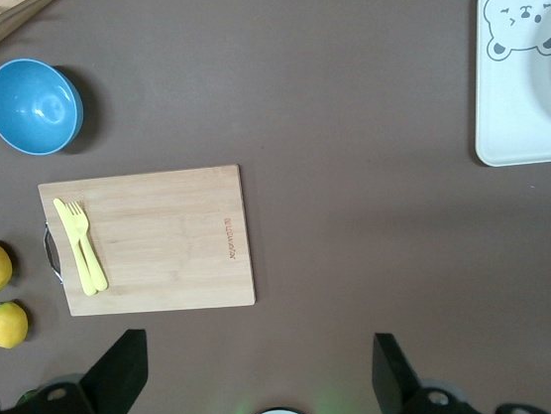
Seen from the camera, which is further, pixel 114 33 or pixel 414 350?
pixel 414 350

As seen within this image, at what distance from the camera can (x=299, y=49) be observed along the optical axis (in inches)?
22.30

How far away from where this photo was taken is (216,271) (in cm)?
64.4

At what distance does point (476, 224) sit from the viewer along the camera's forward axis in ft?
1.996

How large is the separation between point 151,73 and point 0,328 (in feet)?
1.641

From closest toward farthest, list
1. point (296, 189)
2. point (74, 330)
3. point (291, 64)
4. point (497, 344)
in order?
point (291, 64)
point (296, 189)
point (497, 344)
point (74, 330)

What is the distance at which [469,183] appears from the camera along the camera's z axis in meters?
0.594

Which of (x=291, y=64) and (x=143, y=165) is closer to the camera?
(x=291, y=64)

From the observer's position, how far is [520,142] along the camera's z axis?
0.572m

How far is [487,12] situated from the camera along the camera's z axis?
1.759 feet

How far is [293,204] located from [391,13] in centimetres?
31.5

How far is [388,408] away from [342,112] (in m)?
0.509

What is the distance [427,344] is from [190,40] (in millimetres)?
632

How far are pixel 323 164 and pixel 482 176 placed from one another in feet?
0.816

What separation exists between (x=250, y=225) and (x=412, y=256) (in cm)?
27.3

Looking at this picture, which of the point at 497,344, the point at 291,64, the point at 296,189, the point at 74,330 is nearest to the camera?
the point at 291,64

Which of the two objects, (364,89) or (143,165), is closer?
(364,89)

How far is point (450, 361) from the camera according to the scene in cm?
66.8

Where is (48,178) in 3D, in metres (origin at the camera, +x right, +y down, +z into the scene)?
(-0.374, -0.047, 0.637)

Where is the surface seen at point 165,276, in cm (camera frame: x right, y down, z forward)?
(-18.7, 11.7, 65.3)

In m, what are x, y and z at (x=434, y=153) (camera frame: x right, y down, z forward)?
(0.246, -0.083, 0.588)

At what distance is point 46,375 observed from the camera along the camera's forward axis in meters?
0.728

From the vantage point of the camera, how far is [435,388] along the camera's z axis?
0.108 m
